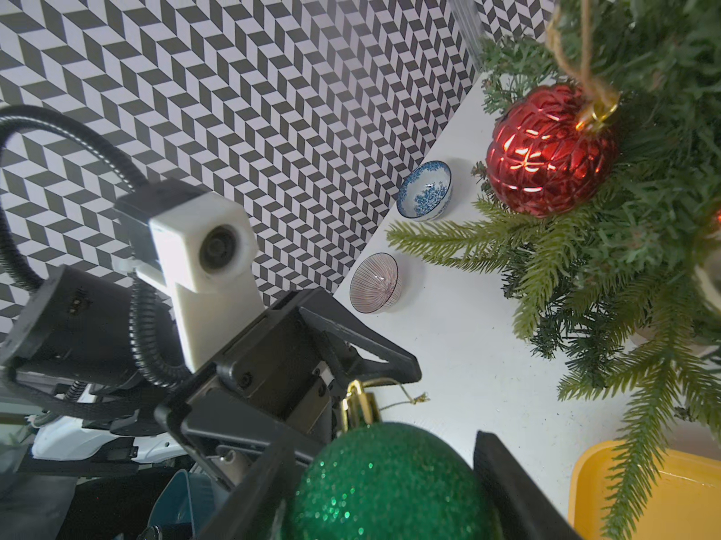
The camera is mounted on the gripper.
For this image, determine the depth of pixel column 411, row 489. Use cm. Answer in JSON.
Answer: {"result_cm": 6.7}
